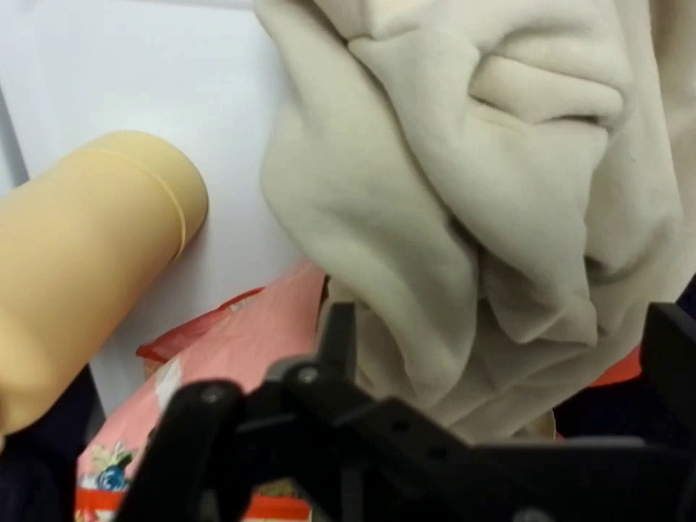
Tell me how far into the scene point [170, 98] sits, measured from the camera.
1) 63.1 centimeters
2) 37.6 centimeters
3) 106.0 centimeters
2) 37.6 centimeters
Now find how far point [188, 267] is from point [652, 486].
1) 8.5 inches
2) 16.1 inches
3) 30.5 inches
2) 16.1 inches
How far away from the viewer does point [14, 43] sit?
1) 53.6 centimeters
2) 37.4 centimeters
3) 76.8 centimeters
2) 37.4 centimeters
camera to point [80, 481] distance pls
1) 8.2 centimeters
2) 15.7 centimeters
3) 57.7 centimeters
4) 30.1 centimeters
4) 30.1 centimeters
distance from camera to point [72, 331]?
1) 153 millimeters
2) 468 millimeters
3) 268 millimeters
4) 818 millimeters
3) 268 millimeters
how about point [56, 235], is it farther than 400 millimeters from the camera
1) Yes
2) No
2) No
